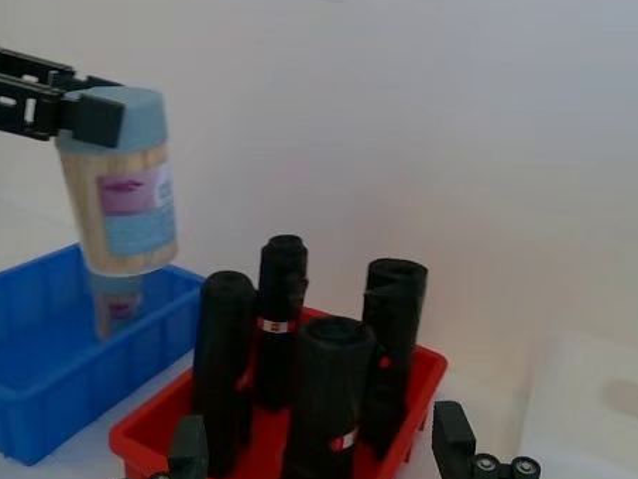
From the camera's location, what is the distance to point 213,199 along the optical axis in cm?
68.6

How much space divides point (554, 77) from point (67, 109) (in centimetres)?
40.7

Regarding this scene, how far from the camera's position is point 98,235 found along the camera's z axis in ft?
0.831

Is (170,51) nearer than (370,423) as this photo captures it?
No

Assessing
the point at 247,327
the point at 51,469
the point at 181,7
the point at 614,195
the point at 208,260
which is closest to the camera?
the point at 247,327

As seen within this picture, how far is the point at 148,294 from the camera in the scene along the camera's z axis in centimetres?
59.0

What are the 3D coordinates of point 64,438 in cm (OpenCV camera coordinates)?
(-20.3, 15.9, 43.2)

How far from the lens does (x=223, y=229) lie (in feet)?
2.273

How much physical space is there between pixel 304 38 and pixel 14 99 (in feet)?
1.348

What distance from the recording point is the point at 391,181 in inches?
22.56

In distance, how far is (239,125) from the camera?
2.089 feet

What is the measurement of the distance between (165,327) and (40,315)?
0.161m

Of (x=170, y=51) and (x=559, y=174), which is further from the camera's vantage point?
(x=170, y=51)

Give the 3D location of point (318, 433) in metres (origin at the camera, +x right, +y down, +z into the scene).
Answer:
(0.000, 0.121, 0.343)

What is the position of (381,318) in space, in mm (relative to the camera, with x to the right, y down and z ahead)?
(48, 61, 425)

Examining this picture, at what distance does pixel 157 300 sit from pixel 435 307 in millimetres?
297

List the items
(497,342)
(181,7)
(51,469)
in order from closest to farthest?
(51,469), (497,342), (181,7)

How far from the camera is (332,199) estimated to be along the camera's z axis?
0.611m

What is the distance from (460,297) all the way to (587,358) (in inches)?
5.53

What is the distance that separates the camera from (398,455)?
0.378 m

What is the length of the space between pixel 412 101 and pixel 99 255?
369 millimetres

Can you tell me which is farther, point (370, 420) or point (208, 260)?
point (208, 260)

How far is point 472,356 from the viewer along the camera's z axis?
1.939 feet
